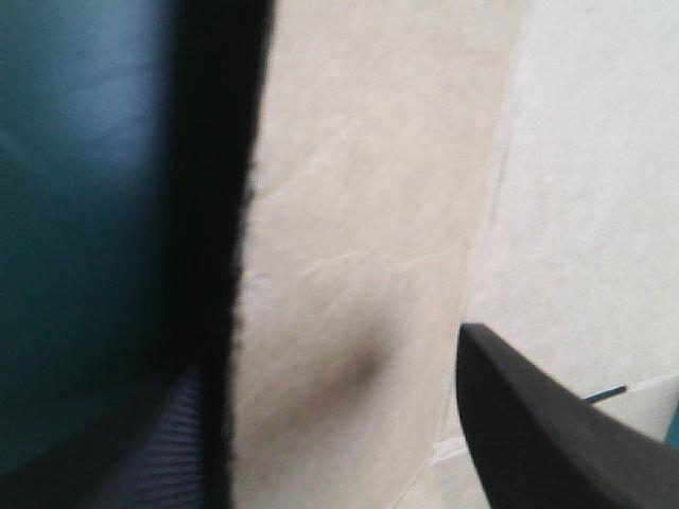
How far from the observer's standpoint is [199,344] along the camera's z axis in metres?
0.108

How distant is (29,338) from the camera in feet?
0.372

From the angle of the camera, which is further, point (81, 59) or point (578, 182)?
point (578, 182)

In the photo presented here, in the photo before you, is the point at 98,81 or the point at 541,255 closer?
the point at 98,81

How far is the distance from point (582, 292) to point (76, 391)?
186 millimetres

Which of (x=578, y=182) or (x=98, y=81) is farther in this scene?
(x=578, y=182)

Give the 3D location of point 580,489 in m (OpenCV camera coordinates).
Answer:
(0.029, 0.031, 0.063)

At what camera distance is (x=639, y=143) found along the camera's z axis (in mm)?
203

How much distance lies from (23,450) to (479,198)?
13.9 centimetres

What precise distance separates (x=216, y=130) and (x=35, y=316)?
0.056 m

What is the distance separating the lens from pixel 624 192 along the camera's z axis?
20.9 centimetres

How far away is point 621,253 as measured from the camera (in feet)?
0.724

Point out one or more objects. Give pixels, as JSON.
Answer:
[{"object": "box", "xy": [361, 212]}]

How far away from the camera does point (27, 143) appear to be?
103 millimetres

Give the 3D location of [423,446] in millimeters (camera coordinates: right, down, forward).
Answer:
(31, 78, 187)

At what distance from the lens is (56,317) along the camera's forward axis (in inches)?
4.53

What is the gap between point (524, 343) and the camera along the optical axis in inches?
8.14

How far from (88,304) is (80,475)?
58mm
